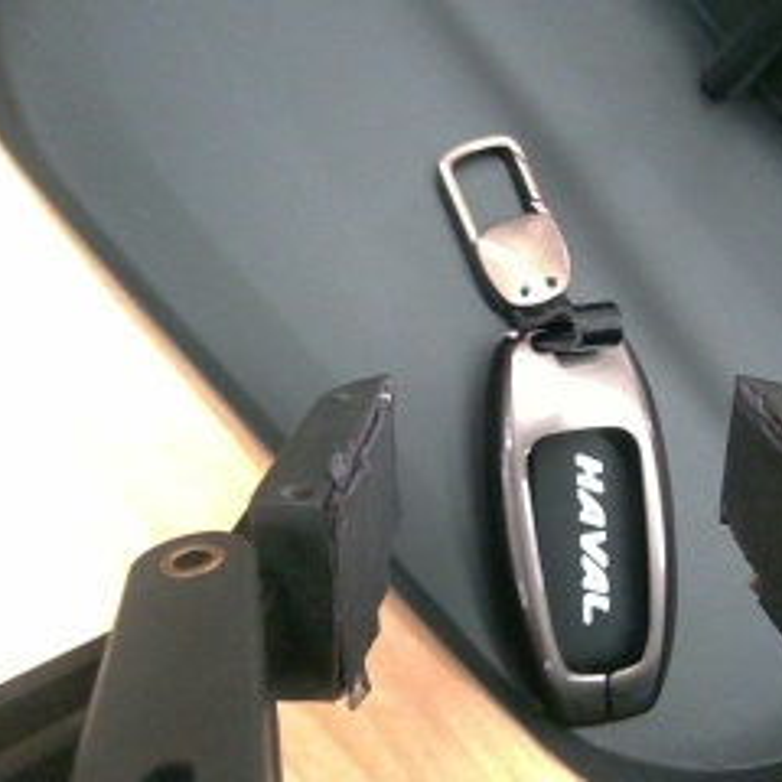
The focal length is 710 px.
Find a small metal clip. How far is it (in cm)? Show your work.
Location: (519, 246)
Edge pixels: (469, 140), (543, 300)
Apparent span = sqrt((543 - 469)**2 + (300 - 140)**2) = 176 px
True span ~ 4.3 cm
Depth = focal length * true span / apparent span = 710 * 4.3 / 176 = 17.3 cm
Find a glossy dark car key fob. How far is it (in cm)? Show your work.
Location: (575, 451)
Edge pixels: (527, 161), (617, 718)
Apparent span = sqrt((617 - 527)**2 + (718 - 161)**2) = 564 px
True span ~ 13.0 cm
Depth = focal length * true span / apparent span = 710 * 13.0 / 564 = 16.4 cm
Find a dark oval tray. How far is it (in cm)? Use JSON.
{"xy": [229, 131], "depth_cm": 16.4}
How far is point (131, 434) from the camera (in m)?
0.156
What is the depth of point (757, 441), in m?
0.092
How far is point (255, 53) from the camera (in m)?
0.167
